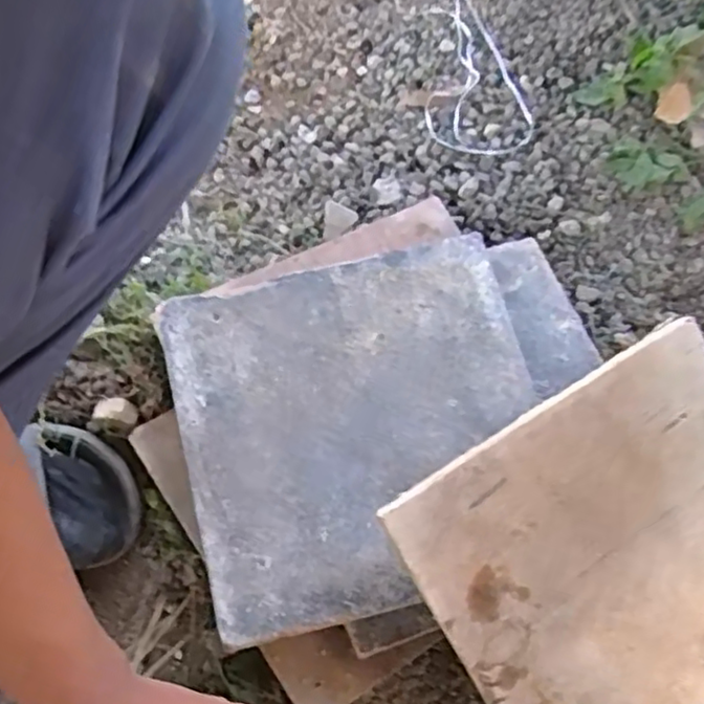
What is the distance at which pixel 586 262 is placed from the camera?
24.63 inches

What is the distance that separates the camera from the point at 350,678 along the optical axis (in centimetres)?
46.8

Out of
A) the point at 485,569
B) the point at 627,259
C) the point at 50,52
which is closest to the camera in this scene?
the point at 50,52

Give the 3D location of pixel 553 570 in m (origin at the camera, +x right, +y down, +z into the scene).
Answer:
(0.125, 0.136, 0.439)

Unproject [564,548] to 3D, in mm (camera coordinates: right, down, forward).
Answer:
(132, 123, 441)

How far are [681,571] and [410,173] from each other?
38.4cm

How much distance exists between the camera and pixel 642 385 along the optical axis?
1.506 ft

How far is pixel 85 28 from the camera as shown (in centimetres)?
25.3

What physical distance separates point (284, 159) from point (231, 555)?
367 millimetres

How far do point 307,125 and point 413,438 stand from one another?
33.3 centimetres

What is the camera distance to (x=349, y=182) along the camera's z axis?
2.124 feet

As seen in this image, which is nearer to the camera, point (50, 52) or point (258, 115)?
point (50, 52)

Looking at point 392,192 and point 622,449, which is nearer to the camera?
point 622,449

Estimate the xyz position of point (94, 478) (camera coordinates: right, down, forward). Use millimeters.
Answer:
(-194, 96, 532)

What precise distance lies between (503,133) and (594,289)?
16.5cm

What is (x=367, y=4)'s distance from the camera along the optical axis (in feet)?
2.387

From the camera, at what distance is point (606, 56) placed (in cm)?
68.4

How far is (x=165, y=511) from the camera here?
0.519m

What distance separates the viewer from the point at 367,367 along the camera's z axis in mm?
511

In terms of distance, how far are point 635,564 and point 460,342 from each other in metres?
0.188

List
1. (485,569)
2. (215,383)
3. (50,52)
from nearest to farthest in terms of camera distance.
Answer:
(50,52)
(485,569)
(215,383)

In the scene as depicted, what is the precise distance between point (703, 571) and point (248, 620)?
0.297m
